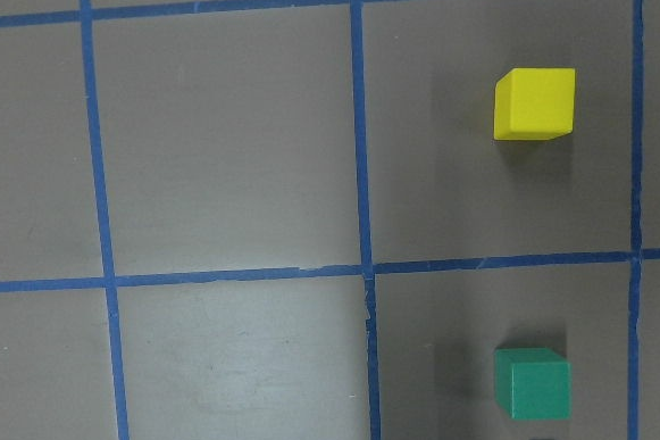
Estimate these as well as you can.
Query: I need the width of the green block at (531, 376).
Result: Approximately 61 millimetres
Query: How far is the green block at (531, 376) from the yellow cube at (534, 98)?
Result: Approximately 226 millimetres
